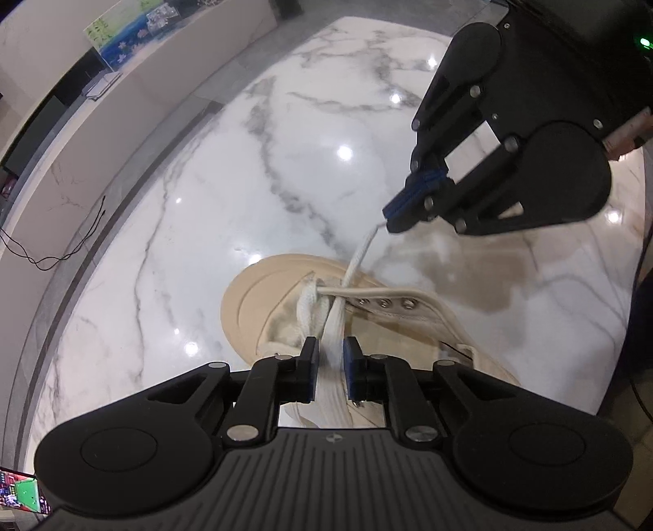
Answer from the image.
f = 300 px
Using depth, how far is the surface at <527, 312> from the surface at <247, 52>?
154.0cm
Estimate the camera's range to the surface at <416, 41>.
37.3cm
Determine the distance from the surface at <374, 155> to the surface at <186, 123>.
107.7cm
The surface at <166, 190> from the surface at <208, 206>, distance?
8.8cm
Is it the surface at <374, 155> or the surface at <247, 52> that's farther from the camera?
The surface at <247, 52>
For this image, is the surface at <527, 312> less than 9cm away from the camera? (Y/N)
N
What distance separates the surface at <186, 123> from the camera?
103.0cm
